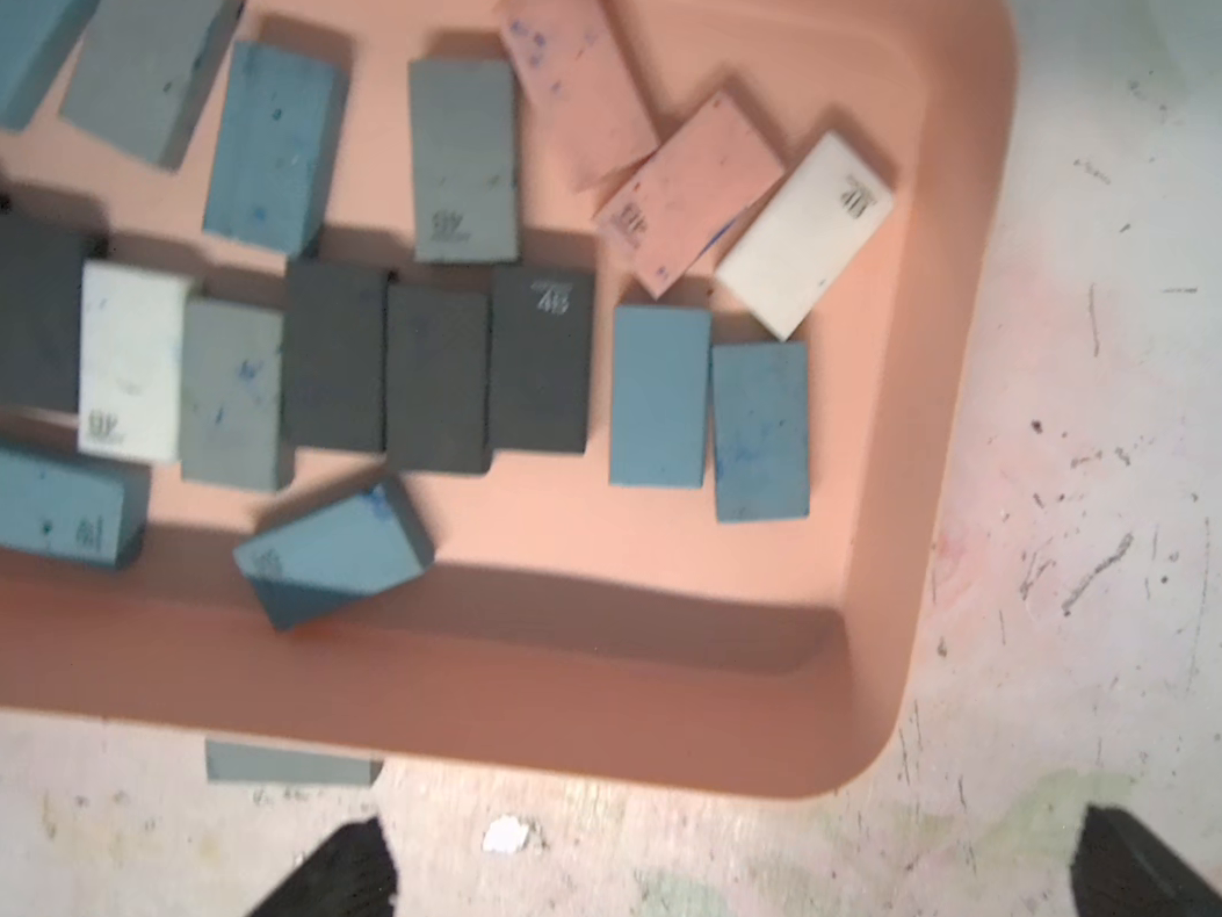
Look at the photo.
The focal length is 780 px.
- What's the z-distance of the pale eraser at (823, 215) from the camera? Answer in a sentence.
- It's about 7.9 inches away.
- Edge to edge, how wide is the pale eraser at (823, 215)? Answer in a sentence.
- It's about 1.0 inches across.
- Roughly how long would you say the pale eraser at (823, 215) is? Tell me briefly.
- About 1.8 inches, I think.
